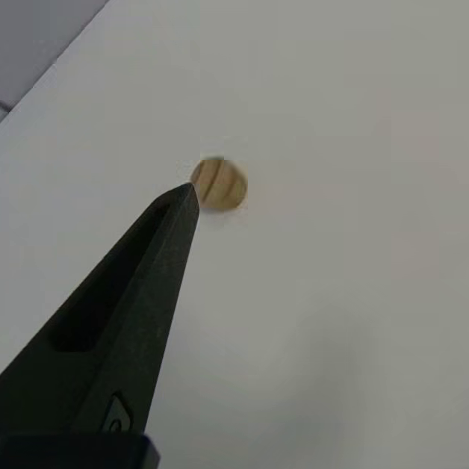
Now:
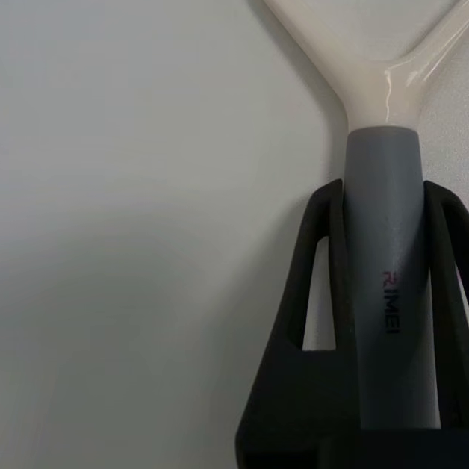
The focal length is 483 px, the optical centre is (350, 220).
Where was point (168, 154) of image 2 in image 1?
out of view
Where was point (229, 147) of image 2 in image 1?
out of view
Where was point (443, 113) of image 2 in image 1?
out of view
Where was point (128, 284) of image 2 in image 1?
out of view
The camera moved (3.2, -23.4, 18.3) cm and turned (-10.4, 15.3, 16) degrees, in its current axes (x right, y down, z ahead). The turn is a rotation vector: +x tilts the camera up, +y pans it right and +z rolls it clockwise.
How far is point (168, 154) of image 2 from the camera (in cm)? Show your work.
In image 1: out of view, so can't triangulate
Depth by eye ~ 13.4 cm
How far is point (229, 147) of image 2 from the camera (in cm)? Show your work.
In image 1: out of view, so can't triangulate
Depth by eye ~ 13.5 cm
